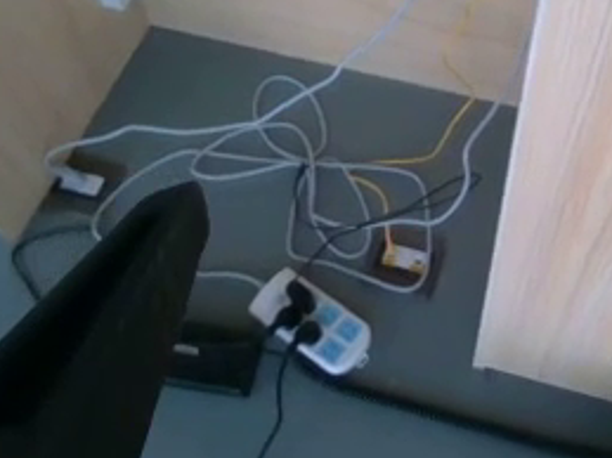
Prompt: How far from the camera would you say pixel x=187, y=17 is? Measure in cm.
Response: 129.5

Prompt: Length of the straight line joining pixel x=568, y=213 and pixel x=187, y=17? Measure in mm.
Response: 849

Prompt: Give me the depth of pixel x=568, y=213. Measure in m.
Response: 0.613

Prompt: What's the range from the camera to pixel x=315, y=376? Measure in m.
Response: 1.050

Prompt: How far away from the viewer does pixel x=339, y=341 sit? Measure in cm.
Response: 105.1

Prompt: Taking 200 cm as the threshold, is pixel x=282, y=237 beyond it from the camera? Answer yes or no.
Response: no

